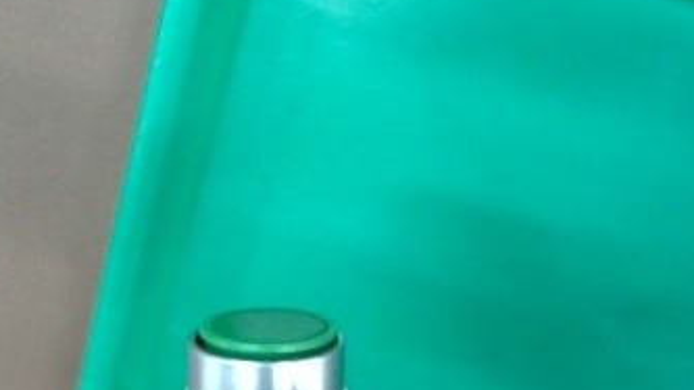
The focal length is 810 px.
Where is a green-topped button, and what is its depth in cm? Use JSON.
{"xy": [265, 336], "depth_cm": 14.2}
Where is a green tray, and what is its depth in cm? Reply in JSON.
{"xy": [617, 169], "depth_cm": 25.8}
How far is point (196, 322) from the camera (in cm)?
30.4
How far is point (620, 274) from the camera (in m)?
0.27
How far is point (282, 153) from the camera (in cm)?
27.8
